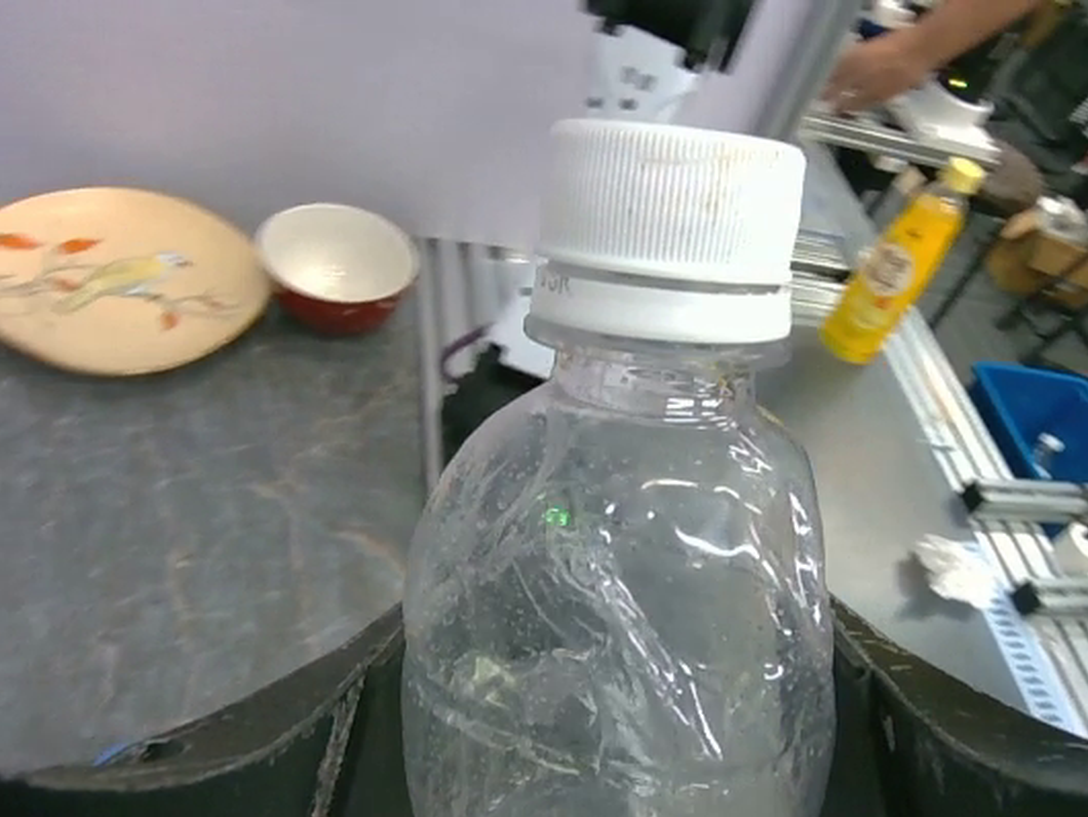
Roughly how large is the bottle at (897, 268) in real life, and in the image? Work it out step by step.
Physical size ≈ 21.9 cm
Edges: (838, 354), (972, 162)
Apparent size = sqrt((972 - 838)^2 + (354 - 162)^2) = 234 px
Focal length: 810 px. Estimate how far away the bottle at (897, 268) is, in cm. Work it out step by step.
Distance = focal length * physical size / apparent size = 810 * 21.9 / 234 = 75.8 cm
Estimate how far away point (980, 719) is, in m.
0.084
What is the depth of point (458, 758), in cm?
9.3
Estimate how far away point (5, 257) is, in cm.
57.5
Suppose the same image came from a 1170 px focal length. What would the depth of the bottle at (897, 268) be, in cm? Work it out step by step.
Distance = focal length * physical size / apparent size = 1170 * 21.9 / 234 = 109.5 cm
